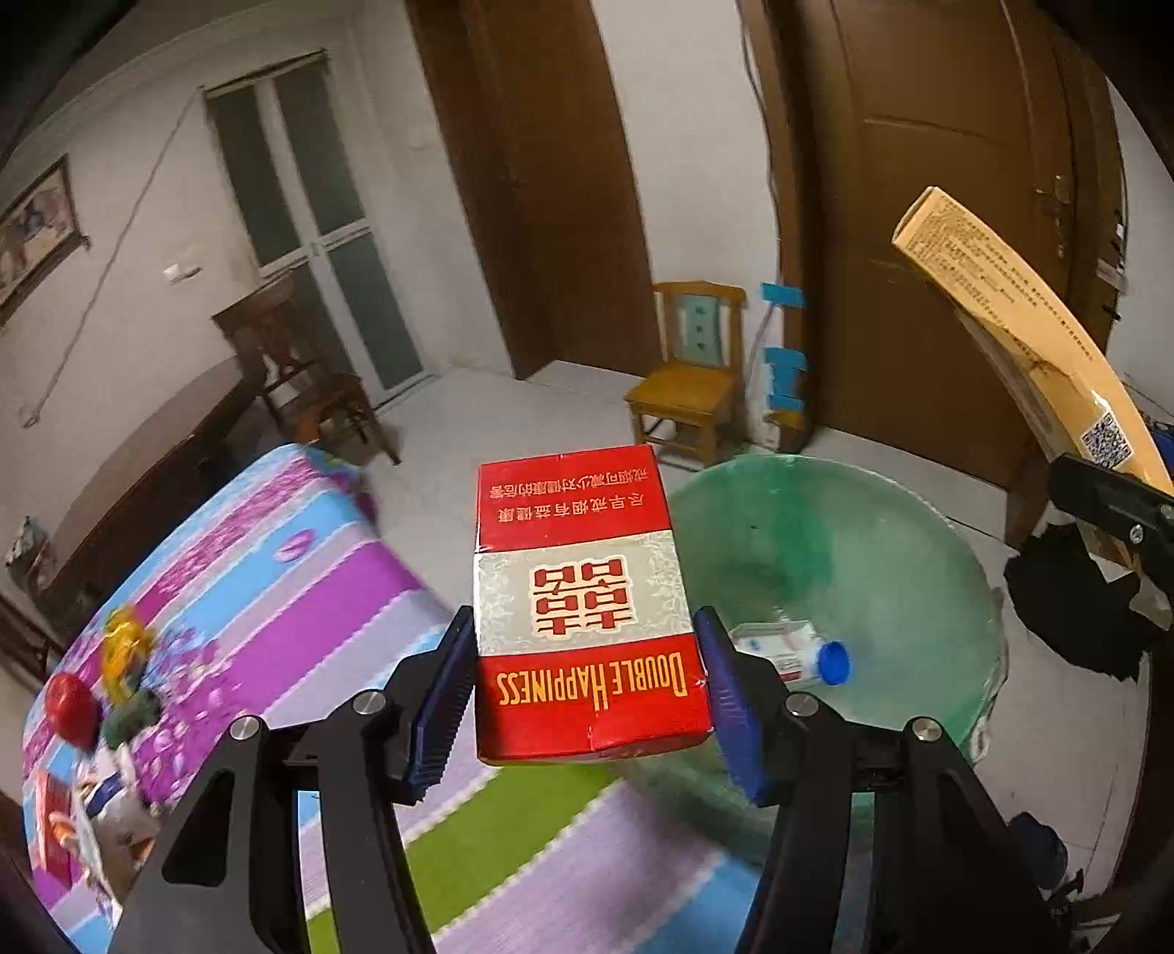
<question>To pick up the red cigarette carton @ (588, 667), how wide is it across? A rough figure will do.</question>
<answer>about 2 inches</answer>
